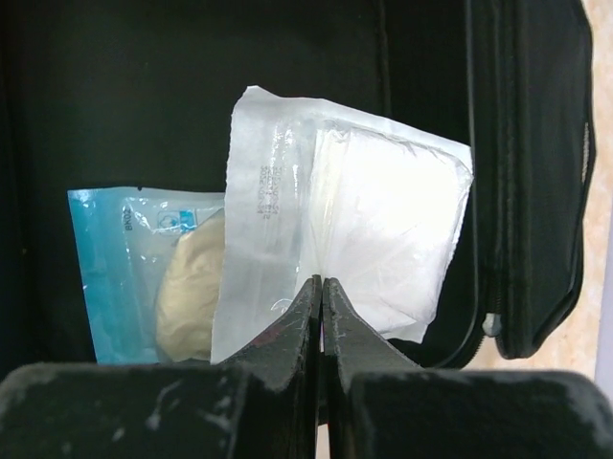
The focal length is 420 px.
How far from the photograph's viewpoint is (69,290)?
20.4 centimetres

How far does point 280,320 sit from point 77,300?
5.72 inches

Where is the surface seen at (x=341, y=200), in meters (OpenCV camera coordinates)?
(0.013, -0.011, 0.151)

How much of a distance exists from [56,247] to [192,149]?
0.263 feet

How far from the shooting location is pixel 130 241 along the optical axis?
0.206 metres

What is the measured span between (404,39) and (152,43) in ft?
0.477

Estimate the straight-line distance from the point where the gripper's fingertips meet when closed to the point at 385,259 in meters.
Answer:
0.030

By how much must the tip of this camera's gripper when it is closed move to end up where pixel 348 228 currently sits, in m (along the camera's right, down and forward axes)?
(0.010, -0.022, 0.004)

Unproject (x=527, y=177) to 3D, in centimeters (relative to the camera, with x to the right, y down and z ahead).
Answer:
(11.2, -2.6, 20.2)

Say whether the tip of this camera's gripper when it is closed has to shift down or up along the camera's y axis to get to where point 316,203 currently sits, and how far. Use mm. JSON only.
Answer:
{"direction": "up", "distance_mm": 31}

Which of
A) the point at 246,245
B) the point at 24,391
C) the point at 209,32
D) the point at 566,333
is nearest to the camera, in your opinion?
the point at 24,391

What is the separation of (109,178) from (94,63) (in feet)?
0.183

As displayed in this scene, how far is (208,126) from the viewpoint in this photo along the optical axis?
230 millimetres

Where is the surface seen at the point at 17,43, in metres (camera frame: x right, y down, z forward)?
(-0.130, -0.084, 0.194)

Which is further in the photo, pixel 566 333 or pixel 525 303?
pixel 566 333

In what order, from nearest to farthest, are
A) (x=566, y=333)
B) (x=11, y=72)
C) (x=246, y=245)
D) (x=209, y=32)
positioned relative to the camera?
(x=246, y=245)
(x=11, y=72)
(x=209, y=32)
(x=566, y=333)

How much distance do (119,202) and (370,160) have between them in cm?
12.4

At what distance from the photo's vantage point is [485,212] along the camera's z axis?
0.214 meters

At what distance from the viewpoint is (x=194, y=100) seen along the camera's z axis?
0.227 meters

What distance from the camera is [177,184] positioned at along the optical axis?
0.225 metres

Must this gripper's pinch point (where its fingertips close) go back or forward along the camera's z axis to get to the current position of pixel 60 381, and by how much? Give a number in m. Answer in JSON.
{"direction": "back", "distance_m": 0.114}

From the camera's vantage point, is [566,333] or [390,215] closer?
[390,215]

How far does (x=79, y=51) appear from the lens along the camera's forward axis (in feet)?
0.671

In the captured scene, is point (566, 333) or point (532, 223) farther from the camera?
point (566, 333)

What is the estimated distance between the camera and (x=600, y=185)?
393 millimetres

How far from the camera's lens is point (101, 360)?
207 millimetres

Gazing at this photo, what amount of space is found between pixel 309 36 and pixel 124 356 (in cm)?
20.6
